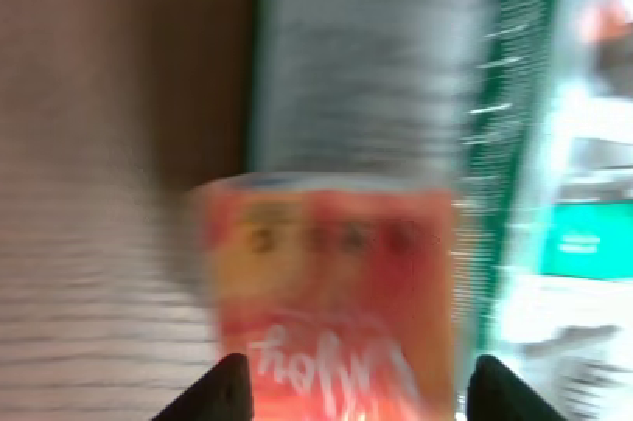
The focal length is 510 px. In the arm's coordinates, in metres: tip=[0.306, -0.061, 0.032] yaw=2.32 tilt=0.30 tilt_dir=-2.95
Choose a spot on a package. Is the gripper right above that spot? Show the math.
Package: at (328, 243)
Where the gripper would land: (347, 377)
Offset right in the image ≈ -0.004 m
Offset up in the image ≈ 0.027 m
Image right, in the arm's axes = (cos(yaw), sin(yaw)) = (cos(2.32), sin(2.32)) = (-0.681, 0.732)
Image up, in the arm's axes = (-sin(yaw), cos(yaw)) = (-0.732, -0.681)
Move = offset right × image right + offset up × image up = -0.004 × (-0.681, 0.732) + 0.027 × (-0.732, -0.681) = (-0.017, -0.021) m
Goal = tip + move = (0.306, -0.061) + (-0.017, -0.021) = (0.289, -0.082) m
Distance to move = √((-0.017)² + (-0.021)²) = 0.027 m
Lined up (within 0.02 m)? 0.027 ≥ 0.02, so no
